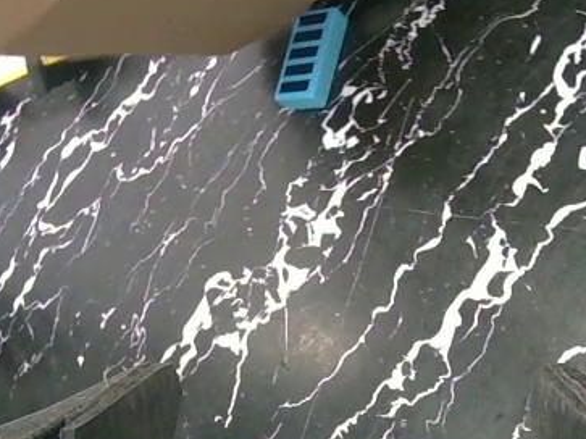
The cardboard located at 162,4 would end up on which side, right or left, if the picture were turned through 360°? left
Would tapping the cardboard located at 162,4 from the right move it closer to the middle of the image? no
